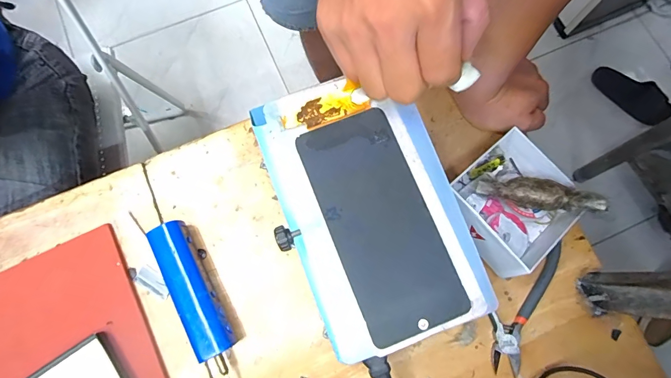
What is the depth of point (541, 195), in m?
0.334
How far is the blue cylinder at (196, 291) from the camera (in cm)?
35.0
